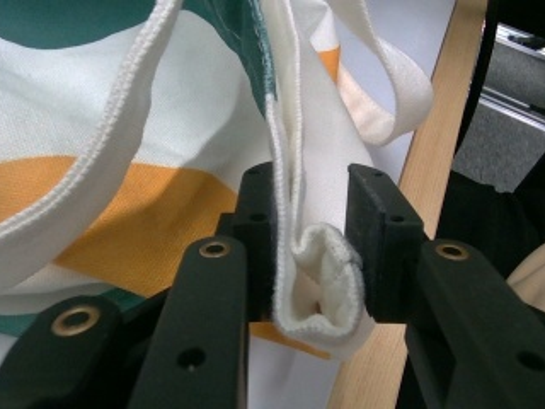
dist the surface at (278, 287) to the surface at (435, 150): 184 mm.
farther one between the surface at (522, 132) and the surface at (397, 266): The surface at (522, 132).
the surface at (239, 239) camera depth: 83 mm.
the surface at (435, 150) range from camera: 230 mm.
distance camera to the surface at (441, 82): 253 mm.
the surface at (215, 288)–the surface at (522, 132) distance: 1399 mm.
the surface at (215, 288) camera distance: 65 mm.
the surface at (278, 287) camera depth: 86 mm.
